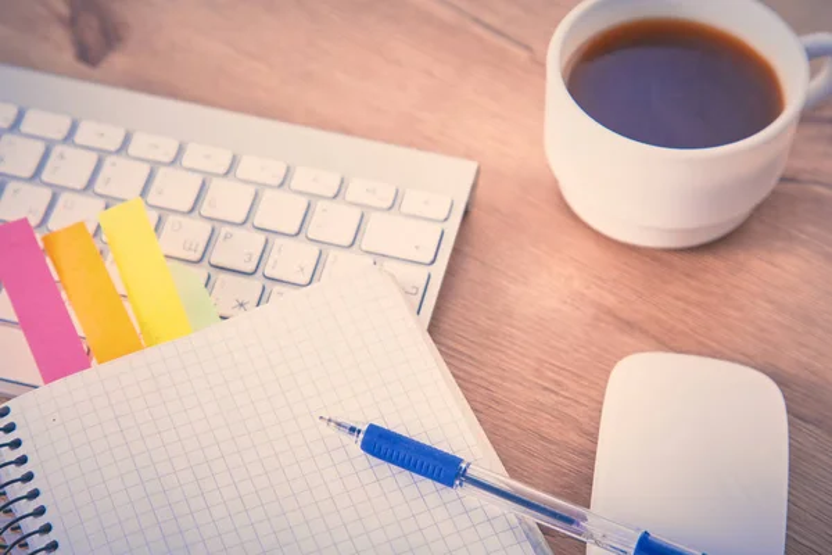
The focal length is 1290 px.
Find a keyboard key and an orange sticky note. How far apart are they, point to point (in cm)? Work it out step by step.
Keyboard key: pixel (402, 237), depth ~ 42.6 cm
Orange sticky note: pixel (92, 293), depth ~ 41.4 cm
Gap in the image plane ~ 10.1 cm
Depth gap = 42.6 - 41.4 = 1.2 cm
Distance = sqrt(gap in the image plane**2 + depth gap**2) = sqrt(10.1**2 + 1.2**2) = 10.2 cm
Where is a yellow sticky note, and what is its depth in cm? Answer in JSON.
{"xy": [144, 272], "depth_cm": 41.5}
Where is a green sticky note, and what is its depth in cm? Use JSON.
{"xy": [193, 296], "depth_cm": 41.7}
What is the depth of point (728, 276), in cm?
42.6
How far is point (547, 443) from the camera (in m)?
0.403
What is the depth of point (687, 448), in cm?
38.2
